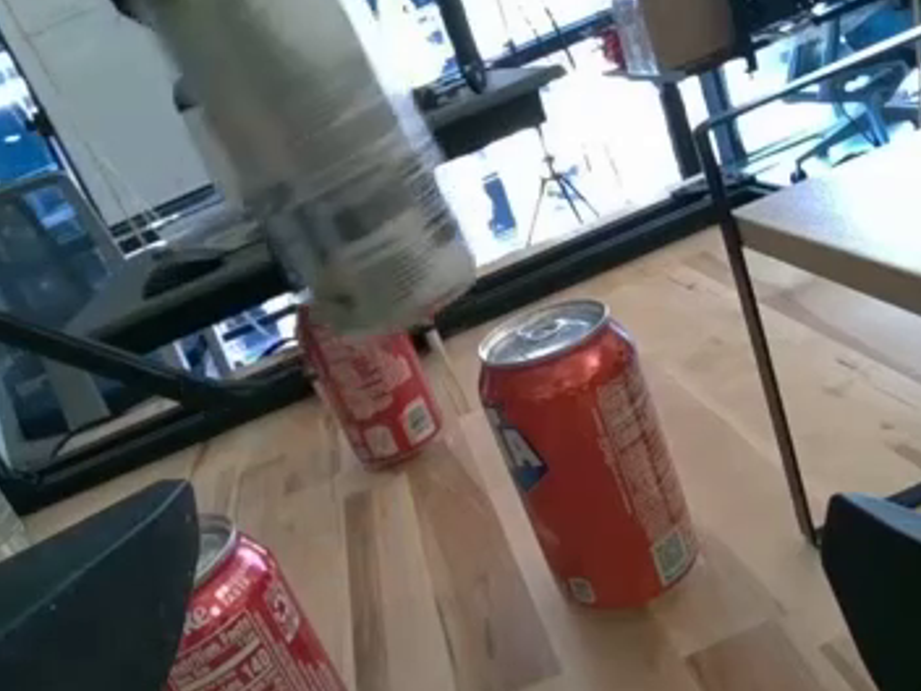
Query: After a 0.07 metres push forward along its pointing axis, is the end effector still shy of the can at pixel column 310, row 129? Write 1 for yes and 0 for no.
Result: 1
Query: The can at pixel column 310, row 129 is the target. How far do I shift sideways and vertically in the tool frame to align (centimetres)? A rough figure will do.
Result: Go 5 centimetres to the left and 4 centimetres up.
